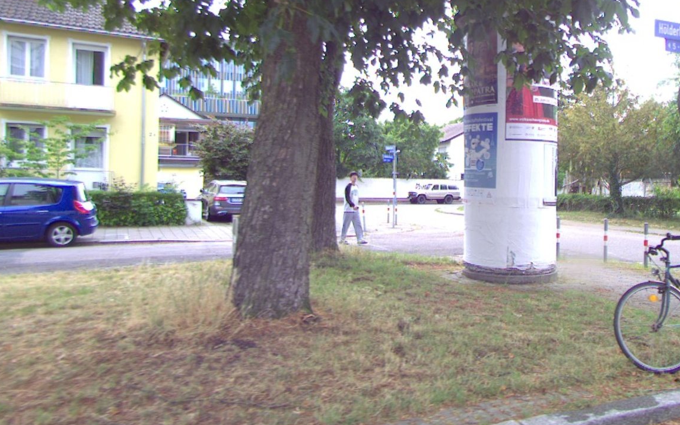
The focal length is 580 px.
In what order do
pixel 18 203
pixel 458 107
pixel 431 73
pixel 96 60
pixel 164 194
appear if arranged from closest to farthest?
1. pixel 431 73
2. pixel 458 107
3. pixel 18 203
4. pixel 164 194
5. pixel 96 60

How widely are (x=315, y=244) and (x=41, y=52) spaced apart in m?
18.2

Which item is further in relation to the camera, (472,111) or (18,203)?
(18,203)

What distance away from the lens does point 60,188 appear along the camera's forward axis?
51.2 ft

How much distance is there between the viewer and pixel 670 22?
184 inches

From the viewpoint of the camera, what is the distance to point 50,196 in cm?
1547

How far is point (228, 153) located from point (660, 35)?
94.6ft

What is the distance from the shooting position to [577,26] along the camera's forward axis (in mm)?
5541

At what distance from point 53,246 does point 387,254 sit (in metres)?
7.32

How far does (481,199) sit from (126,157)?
60.9 ft

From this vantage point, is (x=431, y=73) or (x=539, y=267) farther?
(x=539, y=267)

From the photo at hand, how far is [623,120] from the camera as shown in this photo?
24547 millimetres

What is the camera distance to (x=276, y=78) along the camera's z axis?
5.32 meters

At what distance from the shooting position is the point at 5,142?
19.4m

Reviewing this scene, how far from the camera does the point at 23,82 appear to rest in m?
22.4

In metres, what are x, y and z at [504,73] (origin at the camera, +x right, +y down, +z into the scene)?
(2.31, -1.88, 7.90)

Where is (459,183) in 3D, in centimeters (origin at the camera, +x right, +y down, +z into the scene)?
(181, -42, 861)

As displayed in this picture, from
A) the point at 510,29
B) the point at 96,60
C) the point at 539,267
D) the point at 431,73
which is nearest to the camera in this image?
the point at 510,29

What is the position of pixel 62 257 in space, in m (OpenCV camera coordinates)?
(-4.32, 0.67, 10.05)

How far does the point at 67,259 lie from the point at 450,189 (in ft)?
148

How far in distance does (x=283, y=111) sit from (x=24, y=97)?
1966cm

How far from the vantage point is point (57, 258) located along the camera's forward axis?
1007cm

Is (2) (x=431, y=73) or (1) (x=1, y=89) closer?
(2) (x=431, y=73)
